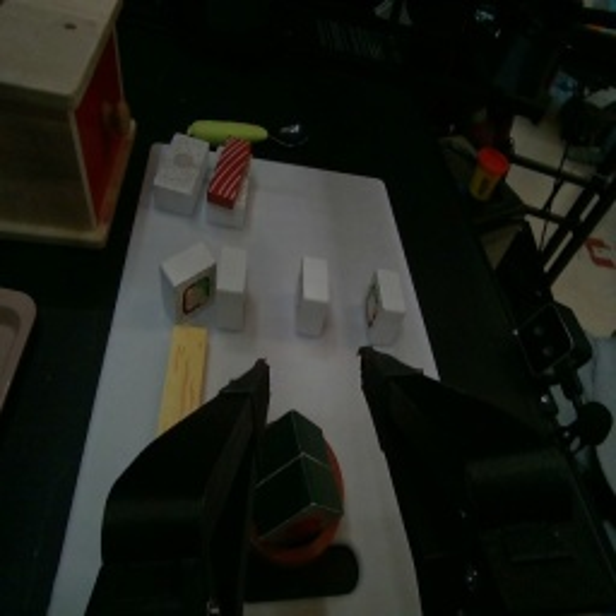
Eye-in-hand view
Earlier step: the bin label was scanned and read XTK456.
Give me the depth of the white sheet at (265,253). In meters, please. Round it. Format: JSON
Answer: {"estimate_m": 0.37}
Compute the depth of the point at (301,480) in camera coordinates. In meters, please. Round it. Format: JSON
Answer: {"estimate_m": 0.19}
Who is nearer to the camera, the spot at pixel (362,323) or the spot at pixel (417,138)? Format: JSON
Answer: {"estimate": "spot at pixel (362,323)"}
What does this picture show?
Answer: A dark gripper reaches over a white board on a black surface, with small white blocks, a yellow strip and a dark green object on the board.
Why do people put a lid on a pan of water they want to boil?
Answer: The lid keeps heat in, so the water boils sooner.
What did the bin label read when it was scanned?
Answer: XTK456
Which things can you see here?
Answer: White blocks, a red striped block, a yellow strip, a dark green object, a white board, a green-handled utensil, a wooden box, a gripper
